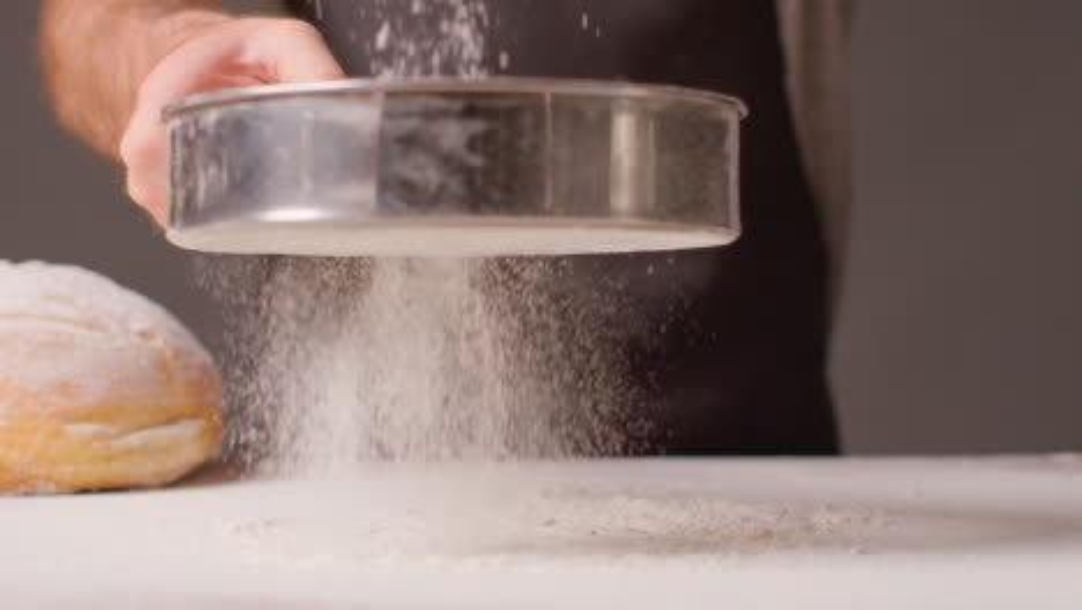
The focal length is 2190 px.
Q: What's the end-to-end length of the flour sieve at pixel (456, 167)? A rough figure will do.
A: 21cm
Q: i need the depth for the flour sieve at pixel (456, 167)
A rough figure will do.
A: 80cm
